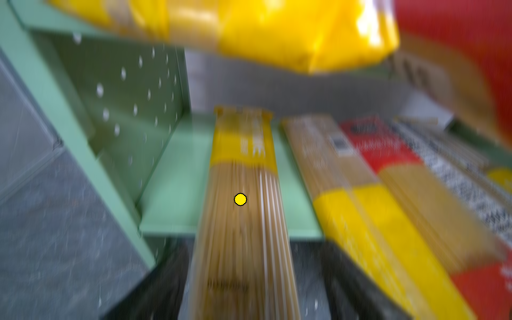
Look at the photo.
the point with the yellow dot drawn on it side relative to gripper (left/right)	Left.
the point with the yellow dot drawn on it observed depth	6 inches.
